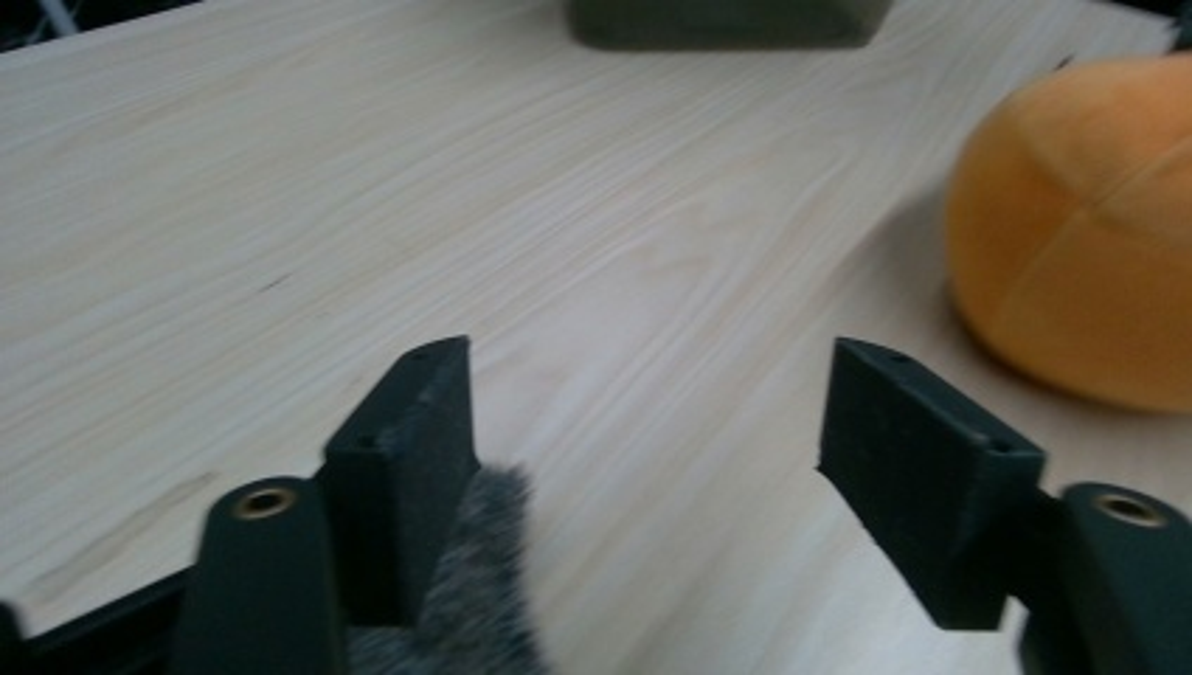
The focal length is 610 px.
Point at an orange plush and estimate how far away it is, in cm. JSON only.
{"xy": [1069, 201], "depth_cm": 16.8}
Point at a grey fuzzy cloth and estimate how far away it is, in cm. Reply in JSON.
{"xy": [470, 639], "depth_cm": 14.8}
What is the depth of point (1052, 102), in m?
0.18
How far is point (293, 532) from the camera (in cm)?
6.0
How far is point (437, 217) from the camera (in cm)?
25.4
